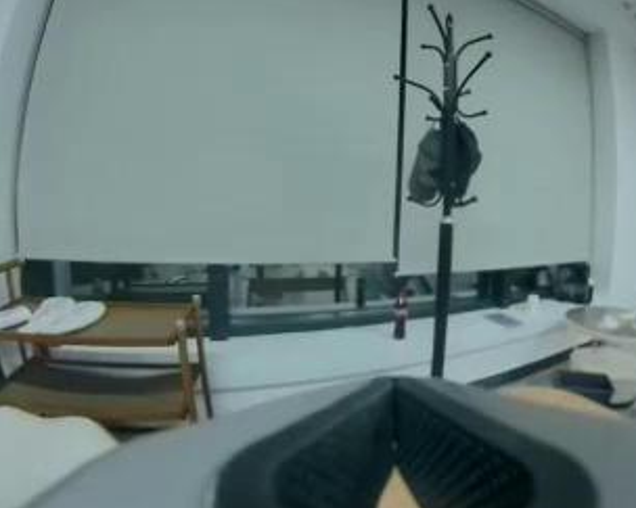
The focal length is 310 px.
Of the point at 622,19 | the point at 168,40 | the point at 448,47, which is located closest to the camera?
the point at 448,47

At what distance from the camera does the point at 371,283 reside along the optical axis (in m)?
1.880

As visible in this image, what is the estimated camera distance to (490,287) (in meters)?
1.822

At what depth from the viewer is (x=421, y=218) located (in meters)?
1.483

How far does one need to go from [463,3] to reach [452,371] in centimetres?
204.3

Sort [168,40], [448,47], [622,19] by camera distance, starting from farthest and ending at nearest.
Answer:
[622,19] > [168,40] > [448,47]

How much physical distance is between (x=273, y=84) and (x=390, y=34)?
25.76 inches

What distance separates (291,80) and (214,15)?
45.4 cm

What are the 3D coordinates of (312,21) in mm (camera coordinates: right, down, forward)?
(-63, -1053, 1227)

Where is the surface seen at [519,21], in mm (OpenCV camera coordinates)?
(1260, -1511, 1441)

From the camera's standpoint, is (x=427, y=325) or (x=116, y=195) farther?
(x=427, y=325)

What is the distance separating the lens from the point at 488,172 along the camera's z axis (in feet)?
5.023

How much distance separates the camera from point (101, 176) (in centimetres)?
116.5

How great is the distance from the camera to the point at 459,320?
1.619 meters

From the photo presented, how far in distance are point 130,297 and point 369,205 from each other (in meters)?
1.497

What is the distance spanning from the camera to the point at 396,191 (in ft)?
4.724

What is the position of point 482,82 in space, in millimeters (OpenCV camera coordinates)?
(898, -964, 1446)

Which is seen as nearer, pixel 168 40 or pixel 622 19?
pixel 168 40

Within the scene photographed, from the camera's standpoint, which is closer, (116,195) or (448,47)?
(448,47)

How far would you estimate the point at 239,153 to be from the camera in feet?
4.162

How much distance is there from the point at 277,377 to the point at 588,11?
2.985m

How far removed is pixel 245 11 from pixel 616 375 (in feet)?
8.310

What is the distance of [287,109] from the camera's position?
1278 mm
